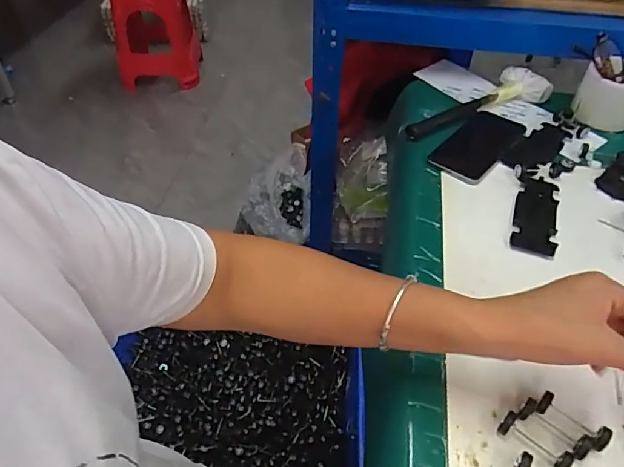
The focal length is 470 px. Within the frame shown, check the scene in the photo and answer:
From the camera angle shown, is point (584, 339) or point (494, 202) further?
point (494, 202)

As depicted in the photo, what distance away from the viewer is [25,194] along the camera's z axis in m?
0.24

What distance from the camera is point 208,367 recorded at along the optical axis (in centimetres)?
110.4

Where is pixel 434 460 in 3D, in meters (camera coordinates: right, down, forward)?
(0.096, 0.177, 0.362)

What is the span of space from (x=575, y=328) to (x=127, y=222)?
0.30 metres

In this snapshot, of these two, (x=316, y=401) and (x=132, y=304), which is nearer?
(x=132, y=304)

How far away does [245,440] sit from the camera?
98.2 centimetres

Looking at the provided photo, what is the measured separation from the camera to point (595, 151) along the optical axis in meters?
0.63

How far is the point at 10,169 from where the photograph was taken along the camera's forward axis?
23.9 cm

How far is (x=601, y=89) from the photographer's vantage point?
2.149 feet

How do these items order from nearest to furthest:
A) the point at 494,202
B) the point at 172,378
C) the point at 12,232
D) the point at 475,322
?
the point at 12,232, the point at 475,322, the point at 494,202, the point at 172,378

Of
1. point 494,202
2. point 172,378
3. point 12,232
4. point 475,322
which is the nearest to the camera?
point 12,232

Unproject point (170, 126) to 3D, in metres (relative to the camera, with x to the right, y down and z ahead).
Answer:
(-0.628, -0.475, 2.065)

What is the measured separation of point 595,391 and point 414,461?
0.18 m

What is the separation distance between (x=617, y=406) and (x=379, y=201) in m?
0.64

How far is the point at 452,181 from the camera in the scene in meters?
0.60

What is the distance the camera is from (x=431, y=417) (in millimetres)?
384

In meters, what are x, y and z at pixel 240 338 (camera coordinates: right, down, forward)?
(-0.173, 0.255, 1.129)

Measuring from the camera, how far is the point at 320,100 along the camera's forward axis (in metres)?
0.83

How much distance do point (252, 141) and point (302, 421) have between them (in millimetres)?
1379

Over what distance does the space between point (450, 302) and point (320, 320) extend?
9.9 cm

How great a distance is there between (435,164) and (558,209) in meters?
0.15

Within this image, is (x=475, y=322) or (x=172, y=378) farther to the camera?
(x=172, y=378)
